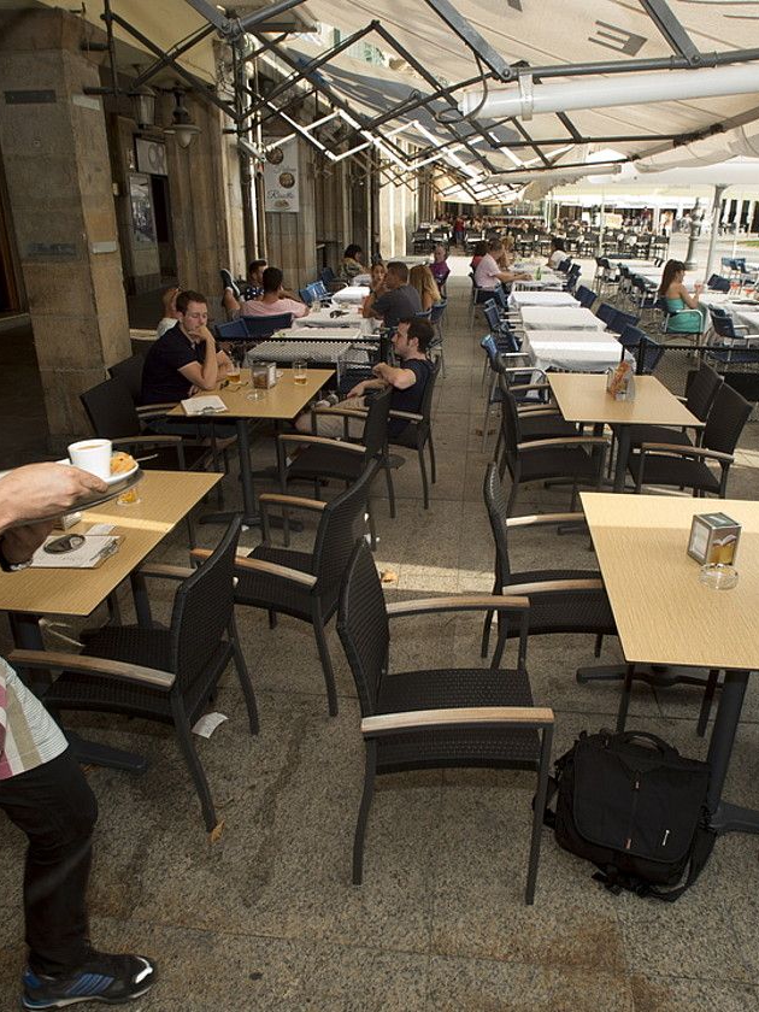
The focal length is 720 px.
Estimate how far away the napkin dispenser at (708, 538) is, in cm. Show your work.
Endpoints: (689, 530), (741, 530)
Real span ≈ 19.3 cm
Span in pixels = 741 - 689 = 52 px
Depth = focal length * real span / span in pixels = 720 * 19.3 / 52 = 267.2 cm
